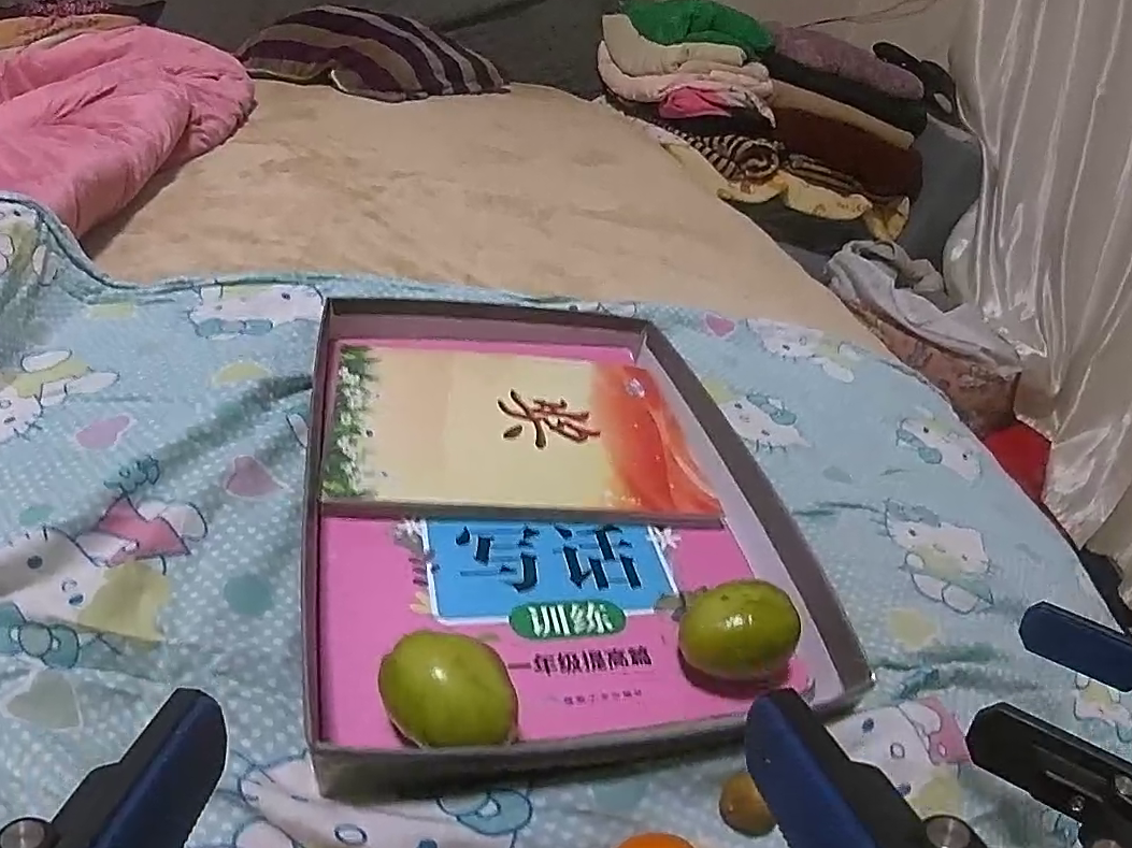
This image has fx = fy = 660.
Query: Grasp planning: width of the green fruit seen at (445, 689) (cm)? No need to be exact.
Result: Roughly 5cm.
